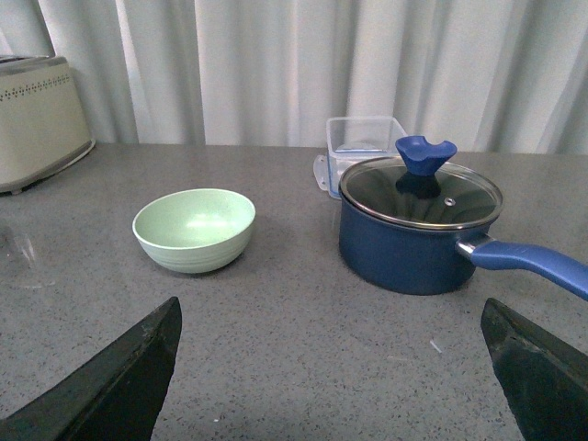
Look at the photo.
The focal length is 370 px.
fingers to the round pale mint-green matte bowl seen at (197, 230) forward along the tool axis ... 32.3 cm
fingertip-to-round pale mint-green matte bowl seen at (197, 230) lateral offset ... left 13.3 cm
